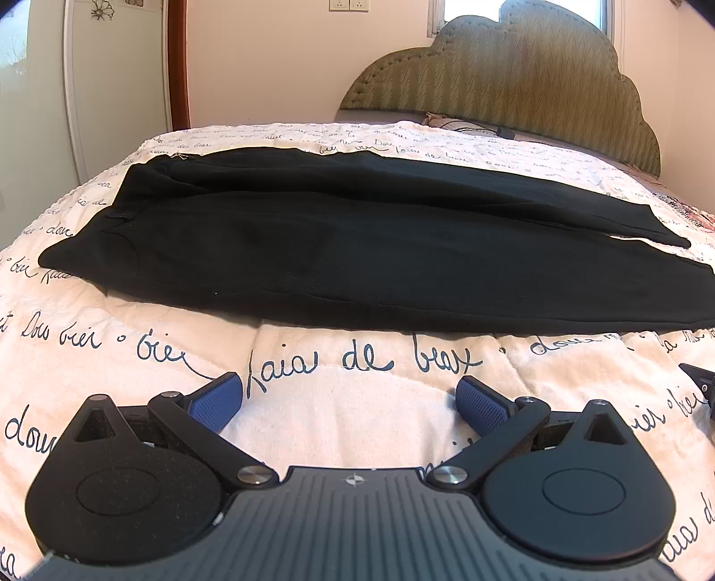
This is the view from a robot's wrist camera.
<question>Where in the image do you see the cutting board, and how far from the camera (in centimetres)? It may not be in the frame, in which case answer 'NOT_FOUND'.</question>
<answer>NOT_FOUND</answer>
<question>So which is further, the spot at pixel column 438, row 439 or the spot at pixel column 229, row 71?</question>
<answer>the spot at pixel column 229, row 71</answer>
<question>What's the camera depth reading for the cream quilt @ column 312, row 429? It may not be in the frame, in which case answer 'NOT_FOUND'.</question>
<answer>roughly 13.4 cm</answer>
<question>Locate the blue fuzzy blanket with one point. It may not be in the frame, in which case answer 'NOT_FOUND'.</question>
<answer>NOT_FOUND</answer>
